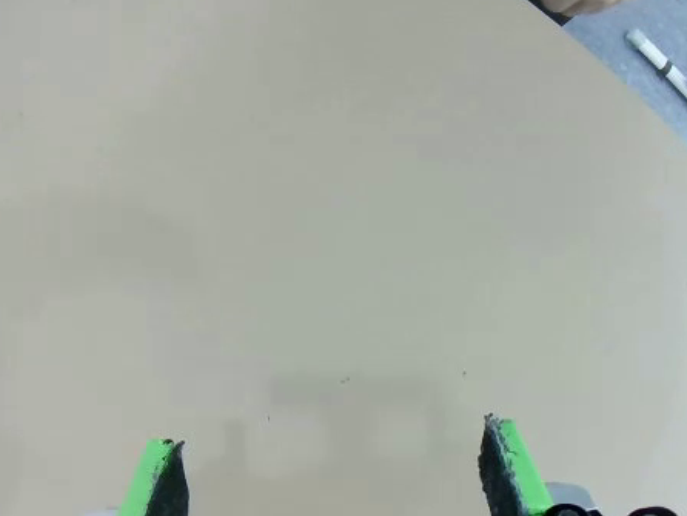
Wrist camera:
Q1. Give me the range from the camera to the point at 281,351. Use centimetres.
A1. About 25.3 centimetres

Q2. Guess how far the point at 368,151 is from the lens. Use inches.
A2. About 11.0 inches

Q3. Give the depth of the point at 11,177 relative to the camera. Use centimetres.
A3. About 24.6 centimetres

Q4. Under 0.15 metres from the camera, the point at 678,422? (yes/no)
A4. No

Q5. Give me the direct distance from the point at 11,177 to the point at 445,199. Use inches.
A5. About 8.9 inches

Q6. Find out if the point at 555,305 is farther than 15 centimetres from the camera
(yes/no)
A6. Yes

